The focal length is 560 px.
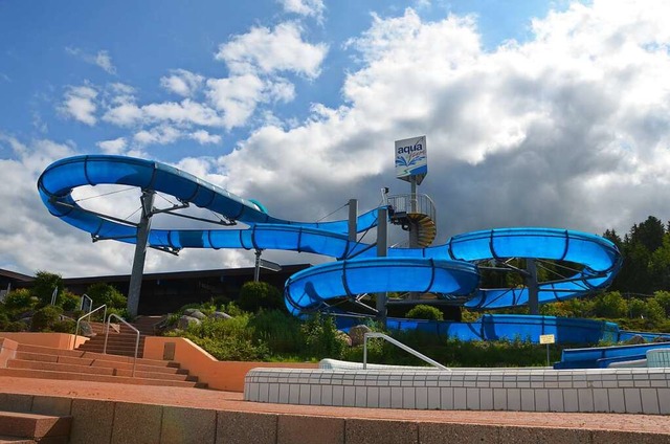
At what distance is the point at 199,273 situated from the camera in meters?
36.1

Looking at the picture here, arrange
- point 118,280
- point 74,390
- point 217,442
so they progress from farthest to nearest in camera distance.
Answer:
point 118,280, point 74,390, point 217,442

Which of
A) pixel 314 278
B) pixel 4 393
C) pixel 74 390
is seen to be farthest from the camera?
pixel 314 278

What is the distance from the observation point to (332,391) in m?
6.08

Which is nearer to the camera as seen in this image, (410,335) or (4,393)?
(4,393)

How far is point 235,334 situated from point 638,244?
63938mm

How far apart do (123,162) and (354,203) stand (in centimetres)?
1020

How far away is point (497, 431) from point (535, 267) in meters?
19.8

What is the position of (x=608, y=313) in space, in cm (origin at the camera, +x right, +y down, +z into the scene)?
(2022, 676, 4156)

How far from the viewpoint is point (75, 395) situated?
5836 mm

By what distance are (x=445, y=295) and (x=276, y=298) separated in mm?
8318

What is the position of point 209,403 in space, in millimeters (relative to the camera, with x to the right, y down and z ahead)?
(-1203, 1747, 5414)

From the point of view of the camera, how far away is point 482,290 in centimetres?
2506

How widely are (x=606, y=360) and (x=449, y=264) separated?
22.8 feet

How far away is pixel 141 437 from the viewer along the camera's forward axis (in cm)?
441

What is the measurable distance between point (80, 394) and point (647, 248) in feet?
259

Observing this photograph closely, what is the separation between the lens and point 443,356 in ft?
50.9

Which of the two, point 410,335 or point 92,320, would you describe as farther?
point 92,320

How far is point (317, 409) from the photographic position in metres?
4.96

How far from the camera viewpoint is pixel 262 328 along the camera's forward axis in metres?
16.8

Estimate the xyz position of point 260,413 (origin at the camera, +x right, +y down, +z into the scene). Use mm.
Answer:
(-551, 1406, 4141)

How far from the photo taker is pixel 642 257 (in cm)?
6366

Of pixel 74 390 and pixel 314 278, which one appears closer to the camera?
pixel 74 390
